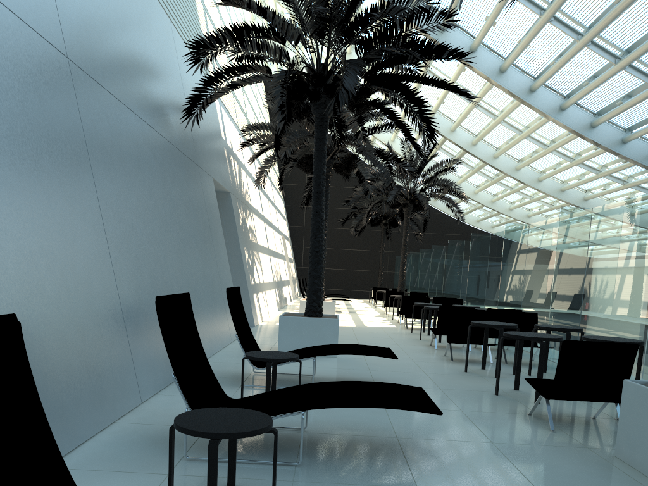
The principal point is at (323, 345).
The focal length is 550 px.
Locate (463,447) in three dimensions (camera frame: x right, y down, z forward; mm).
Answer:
(1156, 845, 4570)

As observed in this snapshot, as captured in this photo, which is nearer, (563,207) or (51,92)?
(51,92)

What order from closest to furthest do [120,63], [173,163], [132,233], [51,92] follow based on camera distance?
[51,92] < [132,233] < [120,63] < [173,163]

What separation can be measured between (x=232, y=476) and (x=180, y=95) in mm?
8135

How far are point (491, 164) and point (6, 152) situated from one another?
19888 mm

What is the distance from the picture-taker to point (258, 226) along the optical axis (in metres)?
17.9

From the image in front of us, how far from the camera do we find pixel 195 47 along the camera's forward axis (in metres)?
7.70

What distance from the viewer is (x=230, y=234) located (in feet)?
43.8

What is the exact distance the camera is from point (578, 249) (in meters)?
8.94

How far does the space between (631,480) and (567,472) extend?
16.7 inches

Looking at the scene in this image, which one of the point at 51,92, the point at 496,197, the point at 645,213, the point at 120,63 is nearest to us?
the point at 51,92

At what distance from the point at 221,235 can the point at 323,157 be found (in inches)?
113

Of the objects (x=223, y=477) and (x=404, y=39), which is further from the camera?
(x=404, y=39)

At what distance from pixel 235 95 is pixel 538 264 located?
37.6 ft

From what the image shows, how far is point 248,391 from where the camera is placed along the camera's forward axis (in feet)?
20.6

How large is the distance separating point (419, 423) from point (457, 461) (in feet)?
3.45

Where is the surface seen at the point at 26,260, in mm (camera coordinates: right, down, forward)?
(-2049, -587, 3798)

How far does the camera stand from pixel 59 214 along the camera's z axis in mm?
4388

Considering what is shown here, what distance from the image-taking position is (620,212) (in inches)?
314

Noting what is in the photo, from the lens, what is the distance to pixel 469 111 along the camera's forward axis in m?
18.2

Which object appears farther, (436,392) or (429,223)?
(429,223)

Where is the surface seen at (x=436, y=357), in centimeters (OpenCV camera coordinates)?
(201, 21, 990)

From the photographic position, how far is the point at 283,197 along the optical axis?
33502 mm
